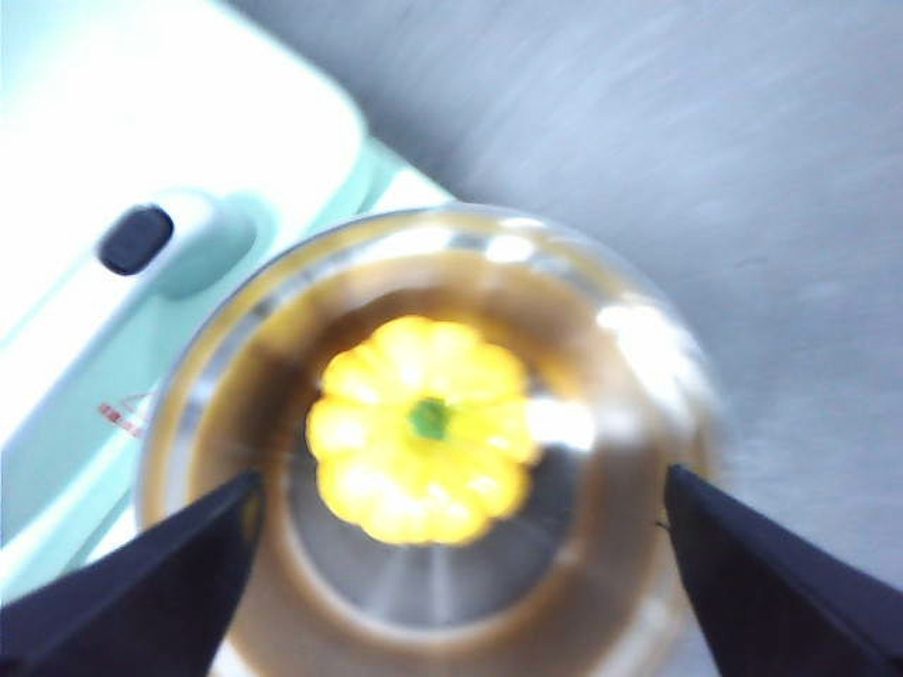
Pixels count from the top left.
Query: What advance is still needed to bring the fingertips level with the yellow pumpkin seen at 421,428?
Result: About 0.072 metres.
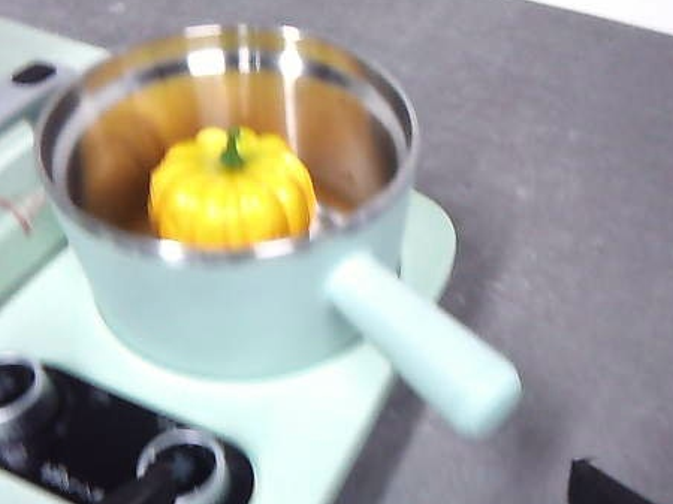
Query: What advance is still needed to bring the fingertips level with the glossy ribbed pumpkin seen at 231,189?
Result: About 0.211 metres.
